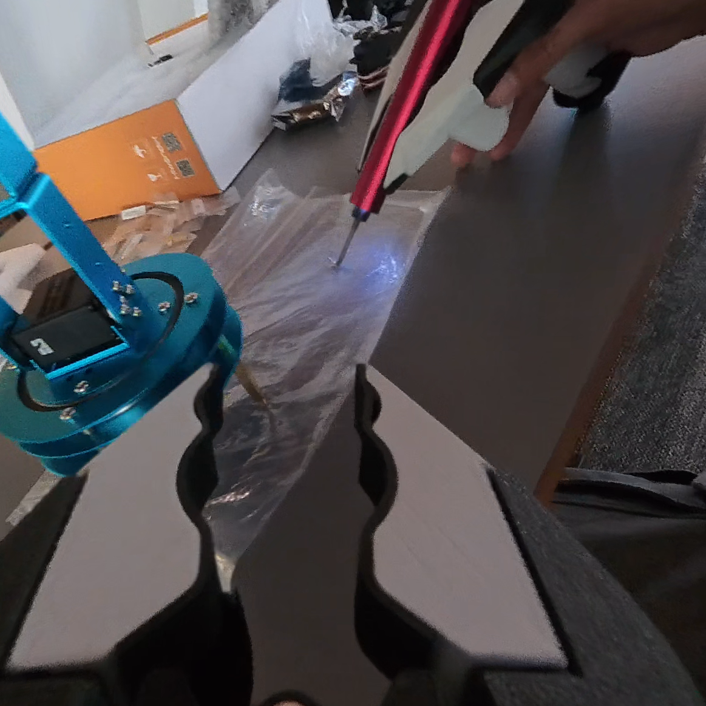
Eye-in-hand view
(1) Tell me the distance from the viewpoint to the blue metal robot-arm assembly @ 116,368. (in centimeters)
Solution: 19.6 centimeters.
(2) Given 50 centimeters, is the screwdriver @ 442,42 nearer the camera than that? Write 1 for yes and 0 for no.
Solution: 1
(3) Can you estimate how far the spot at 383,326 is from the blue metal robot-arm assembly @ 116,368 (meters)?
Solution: 0.143 meters.
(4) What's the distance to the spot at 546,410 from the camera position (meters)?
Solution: 0.213 meters.
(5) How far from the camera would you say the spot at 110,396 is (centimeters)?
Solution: 18.3 centimeters.
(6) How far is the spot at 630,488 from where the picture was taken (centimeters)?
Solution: 33.8 centimeters.
